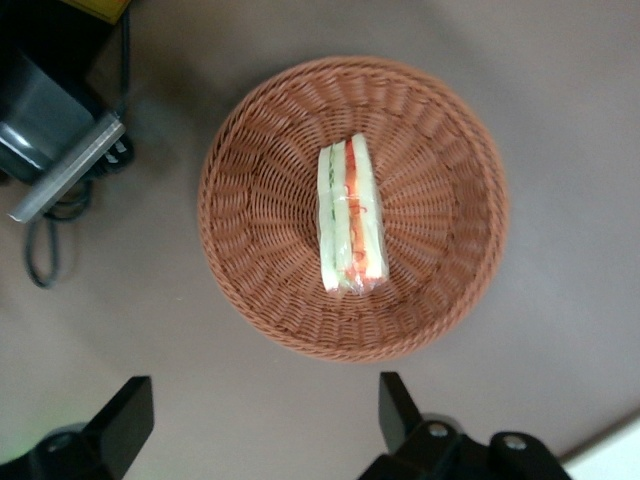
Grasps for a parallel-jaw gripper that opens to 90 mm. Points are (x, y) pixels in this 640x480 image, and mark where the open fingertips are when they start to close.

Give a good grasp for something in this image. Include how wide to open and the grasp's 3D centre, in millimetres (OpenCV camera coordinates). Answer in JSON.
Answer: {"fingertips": [[297, 243], [402, 224]], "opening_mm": 89, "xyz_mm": [22, -9, 325]}

